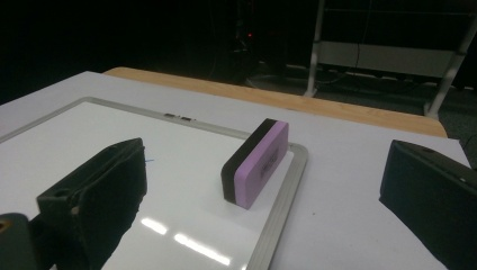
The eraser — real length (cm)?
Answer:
11.0 centimeters
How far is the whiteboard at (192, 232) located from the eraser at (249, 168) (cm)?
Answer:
8.3 centimeters
